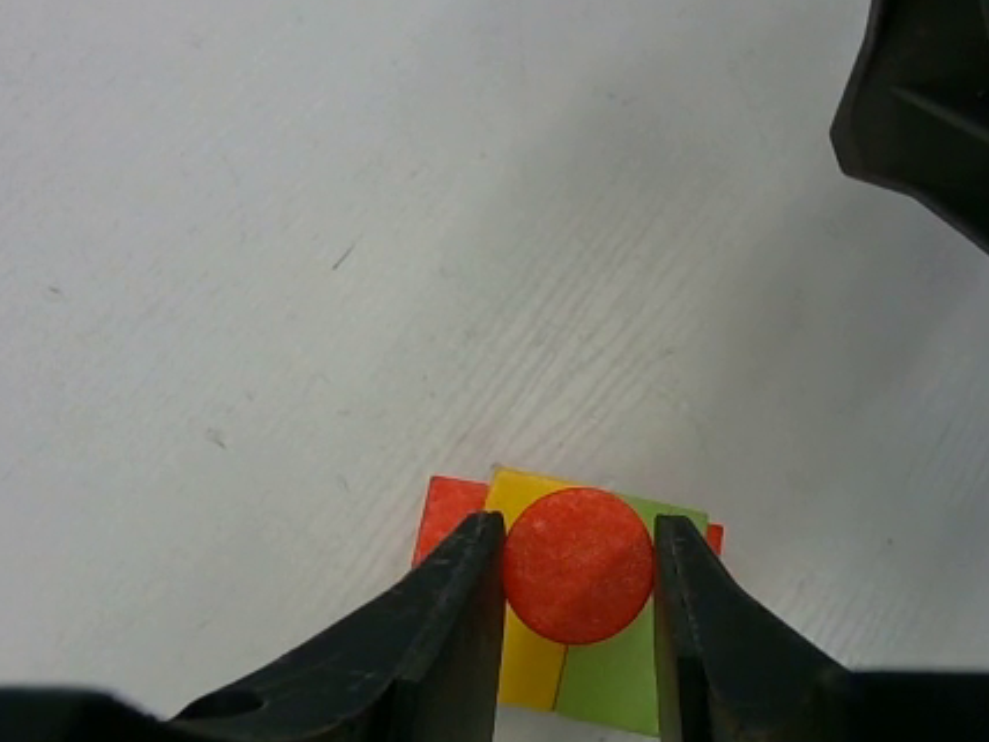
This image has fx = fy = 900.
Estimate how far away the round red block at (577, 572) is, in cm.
13.9
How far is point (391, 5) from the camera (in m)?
0.283
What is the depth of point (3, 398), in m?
0.246
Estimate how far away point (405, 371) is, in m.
0.257
